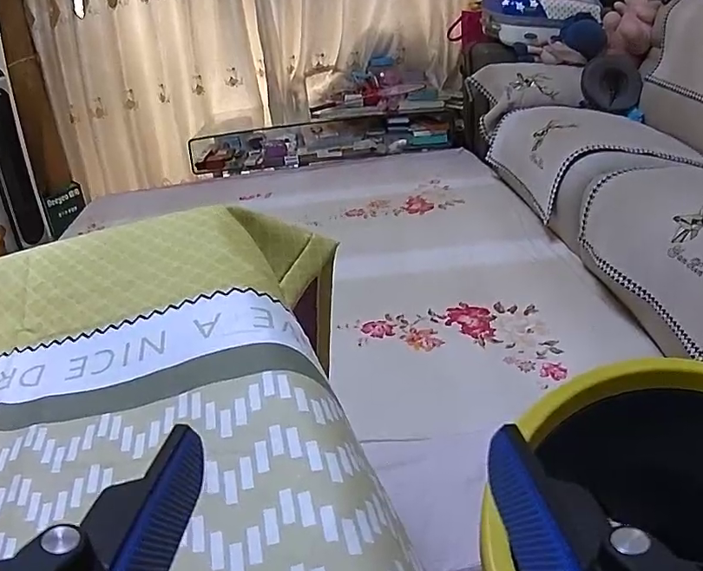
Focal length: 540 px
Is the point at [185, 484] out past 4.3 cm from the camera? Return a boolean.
true
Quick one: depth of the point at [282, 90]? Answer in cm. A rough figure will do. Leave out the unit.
266
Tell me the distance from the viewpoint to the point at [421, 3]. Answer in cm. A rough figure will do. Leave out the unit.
242
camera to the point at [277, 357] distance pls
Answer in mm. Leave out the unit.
261
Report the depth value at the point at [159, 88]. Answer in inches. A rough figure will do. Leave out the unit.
99
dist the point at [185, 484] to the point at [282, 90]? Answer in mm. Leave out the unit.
2790
